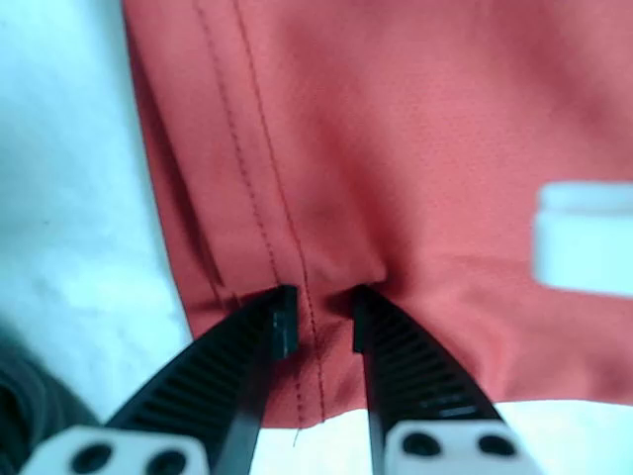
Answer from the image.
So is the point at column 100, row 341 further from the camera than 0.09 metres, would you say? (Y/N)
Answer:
Y
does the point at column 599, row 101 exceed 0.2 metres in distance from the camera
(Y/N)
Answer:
N
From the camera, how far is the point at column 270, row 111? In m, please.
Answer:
0.099 metres
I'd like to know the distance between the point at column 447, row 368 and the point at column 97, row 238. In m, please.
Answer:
0.090 metres
